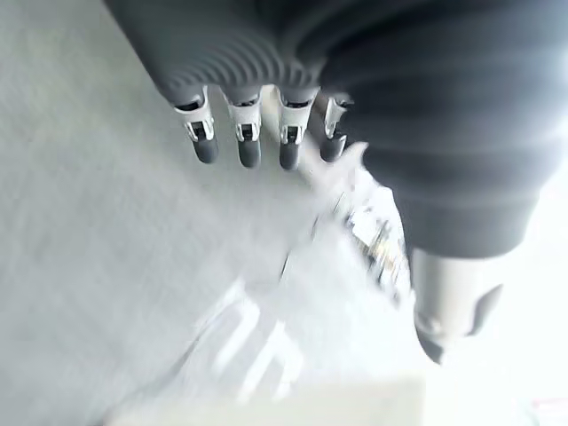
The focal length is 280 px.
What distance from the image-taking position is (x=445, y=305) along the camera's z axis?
8.8 cm

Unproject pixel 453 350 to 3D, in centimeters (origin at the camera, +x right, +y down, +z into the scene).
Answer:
(6.1, 4.4, 10.0)

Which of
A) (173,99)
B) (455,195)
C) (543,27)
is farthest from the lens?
(173,99)

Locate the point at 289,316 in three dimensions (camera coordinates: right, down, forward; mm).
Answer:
(11, 357, 1114)

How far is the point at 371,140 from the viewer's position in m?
0.067

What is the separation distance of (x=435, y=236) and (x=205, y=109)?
0.102 metres

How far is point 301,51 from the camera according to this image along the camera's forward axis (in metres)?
0.056

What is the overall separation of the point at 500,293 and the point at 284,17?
9.9cm

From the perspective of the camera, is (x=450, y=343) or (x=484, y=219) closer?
(x=484, y=219)

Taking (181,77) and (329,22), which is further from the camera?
(181,77)

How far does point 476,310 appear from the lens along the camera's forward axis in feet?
0.319

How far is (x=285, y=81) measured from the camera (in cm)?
6.7

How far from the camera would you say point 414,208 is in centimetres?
7.4

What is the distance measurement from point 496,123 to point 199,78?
0.067m

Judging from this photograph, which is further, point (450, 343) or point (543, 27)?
point (450, 343)

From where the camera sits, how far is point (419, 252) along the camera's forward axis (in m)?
0.085

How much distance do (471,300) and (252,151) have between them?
15.7 centimetres

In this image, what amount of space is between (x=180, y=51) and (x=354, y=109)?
0.136 ft

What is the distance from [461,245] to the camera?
70mm

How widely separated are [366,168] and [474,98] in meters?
0.033

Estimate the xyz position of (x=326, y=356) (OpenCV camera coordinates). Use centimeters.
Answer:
(16.4, 53.6, 115.2)

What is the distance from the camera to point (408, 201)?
0.242ft

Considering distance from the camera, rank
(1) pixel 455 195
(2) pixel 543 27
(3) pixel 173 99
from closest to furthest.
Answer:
1. (2) pixel 543 27
2. (1) pixel 455 195
3. (3) pixel 173 99
